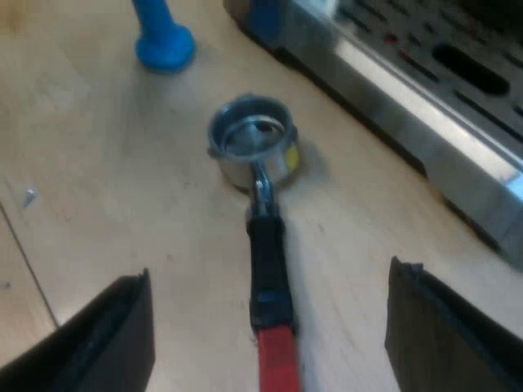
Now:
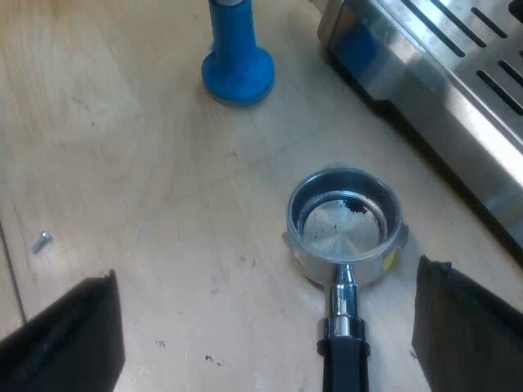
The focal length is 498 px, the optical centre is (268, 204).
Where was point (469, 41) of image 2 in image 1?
out of view
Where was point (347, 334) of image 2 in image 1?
[265, 213]
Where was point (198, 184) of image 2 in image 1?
[145, 137]
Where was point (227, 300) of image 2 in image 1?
[178, 213]
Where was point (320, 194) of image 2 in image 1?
[236, 121]
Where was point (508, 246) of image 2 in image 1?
[387, 139]
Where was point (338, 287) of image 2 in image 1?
[257, 183]
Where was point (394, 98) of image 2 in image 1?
[288, 46]
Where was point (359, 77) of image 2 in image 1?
[262, 36]
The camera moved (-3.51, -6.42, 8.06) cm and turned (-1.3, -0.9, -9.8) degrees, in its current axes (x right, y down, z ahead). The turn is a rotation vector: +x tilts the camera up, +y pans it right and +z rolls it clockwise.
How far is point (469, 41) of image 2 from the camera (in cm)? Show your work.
Same point in image 1: out of view, so can't triangulate
Estimated depth ≈ 28.9 cm
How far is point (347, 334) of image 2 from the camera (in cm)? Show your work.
Same point in image 1: (265, 213)
Lens distortion: small
Corrected for the turn = (265, 213) rotated by (1.3, 0.9, 9.8) degrees = (272, 202)
Disparity in y = 202 − 334 = -132 px
Pixels from centre = 202 − 204 = -2 px
Depth = (focal length × move down − pixels from centre × move ahead) / disparity = (498 × (-6.42) − (-2) × 8.06) / (-132) = (-3197.16 − (-16.12)) / (-132) = -3181.04 / (-132) = 24.1 cm
